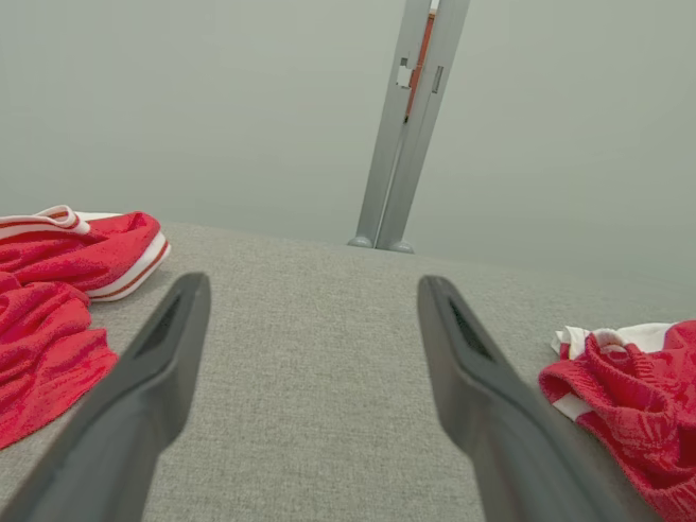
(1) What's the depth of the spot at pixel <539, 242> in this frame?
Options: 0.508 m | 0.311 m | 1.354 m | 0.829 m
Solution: 0.829 m
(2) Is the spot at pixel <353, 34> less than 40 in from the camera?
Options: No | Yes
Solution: Yes
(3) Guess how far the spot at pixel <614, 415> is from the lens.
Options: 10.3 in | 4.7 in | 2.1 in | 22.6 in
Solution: 10.3 in
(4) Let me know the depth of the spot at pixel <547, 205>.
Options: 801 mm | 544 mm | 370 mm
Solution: 801 mm
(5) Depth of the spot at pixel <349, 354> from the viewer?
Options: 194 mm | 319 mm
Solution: 319 mm
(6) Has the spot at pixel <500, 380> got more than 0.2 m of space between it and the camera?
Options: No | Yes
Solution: No
